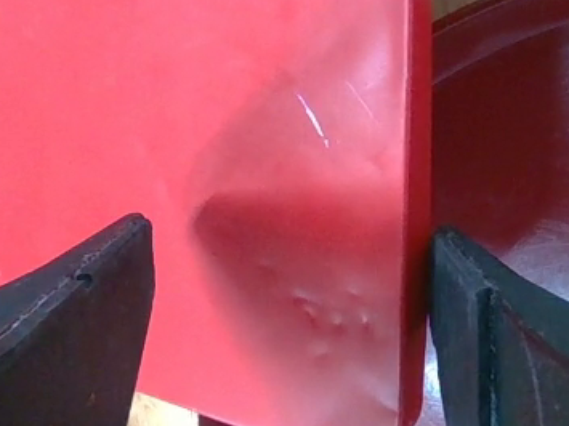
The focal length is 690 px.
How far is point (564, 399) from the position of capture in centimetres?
6.7

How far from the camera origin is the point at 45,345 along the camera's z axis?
9.5 centimetres

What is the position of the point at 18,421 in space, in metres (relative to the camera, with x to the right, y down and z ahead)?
(-0.032, 0.025, 0.088)

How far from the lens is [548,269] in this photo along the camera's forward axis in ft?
0.614

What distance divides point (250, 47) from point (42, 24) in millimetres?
61

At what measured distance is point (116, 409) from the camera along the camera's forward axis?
0.128 meters

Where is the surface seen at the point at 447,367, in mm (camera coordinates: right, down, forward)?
(29, 27, 125)

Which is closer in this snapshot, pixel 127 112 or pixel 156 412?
pixel 127 112

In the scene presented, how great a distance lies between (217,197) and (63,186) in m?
0.049

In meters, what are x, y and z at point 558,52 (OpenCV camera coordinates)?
(0.071, -0.042, 0.172)

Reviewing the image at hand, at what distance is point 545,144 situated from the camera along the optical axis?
0.589 feet

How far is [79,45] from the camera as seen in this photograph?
0.533ft

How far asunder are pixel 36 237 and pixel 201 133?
6.7 cm

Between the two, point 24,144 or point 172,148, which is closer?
point 172,148

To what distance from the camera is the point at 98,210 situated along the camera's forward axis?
17.4 centimetres

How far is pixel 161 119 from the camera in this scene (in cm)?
15.6

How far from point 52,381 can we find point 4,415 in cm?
1.4

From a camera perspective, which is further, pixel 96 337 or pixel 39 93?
pixel 39 93

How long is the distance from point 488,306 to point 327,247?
0.048 meters

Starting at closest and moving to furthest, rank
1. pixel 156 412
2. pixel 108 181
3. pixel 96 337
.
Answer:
pixel 96 337 → pixel 108 181 → pixel 156 412

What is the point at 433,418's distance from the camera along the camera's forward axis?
0.219 m

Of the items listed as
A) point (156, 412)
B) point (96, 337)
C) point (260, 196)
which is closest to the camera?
point (96, 337)
